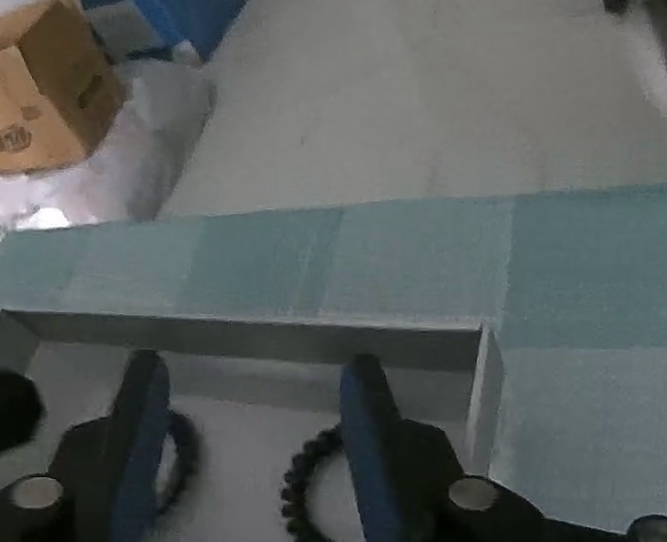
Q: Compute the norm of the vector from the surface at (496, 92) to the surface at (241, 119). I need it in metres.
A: roughly 0.444 m
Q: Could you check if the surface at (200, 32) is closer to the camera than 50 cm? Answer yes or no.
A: no
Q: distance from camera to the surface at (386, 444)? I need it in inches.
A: roughly 3.7 in
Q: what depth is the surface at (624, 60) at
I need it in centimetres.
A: roughly 81.7 cm
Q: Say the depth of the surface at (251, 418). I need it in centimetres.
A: roughly 22.1 cm
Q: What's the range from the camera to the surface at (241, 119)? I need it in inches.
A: roughly 42.2 in
